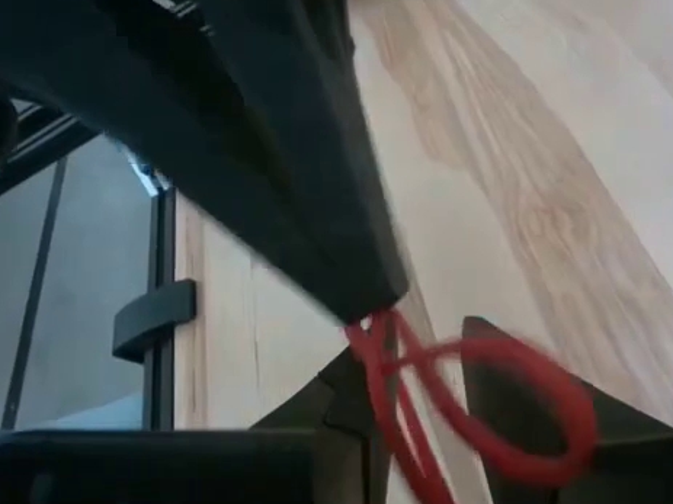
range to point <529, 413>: 6.7 cm.
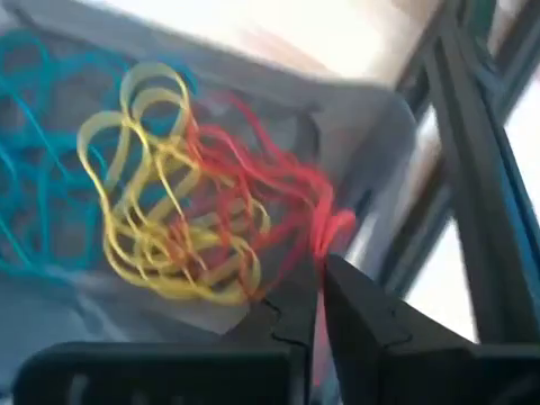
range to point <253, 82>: 21.1 cm.
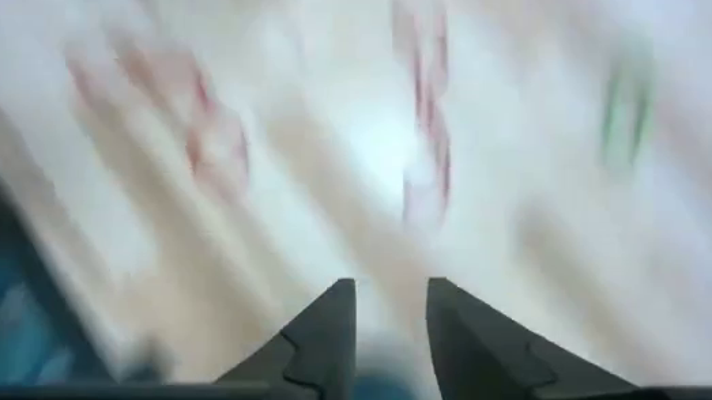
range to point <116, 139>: 27.2 cm.
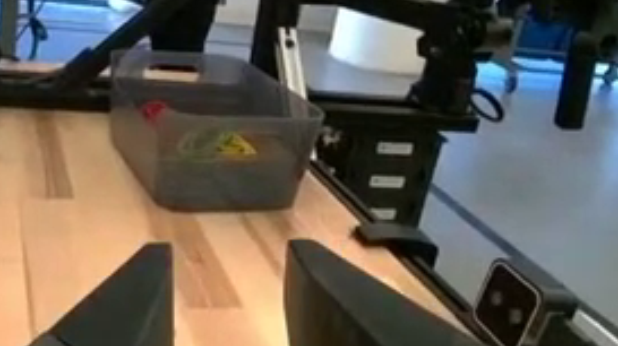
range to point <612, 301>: 256.0 cm.
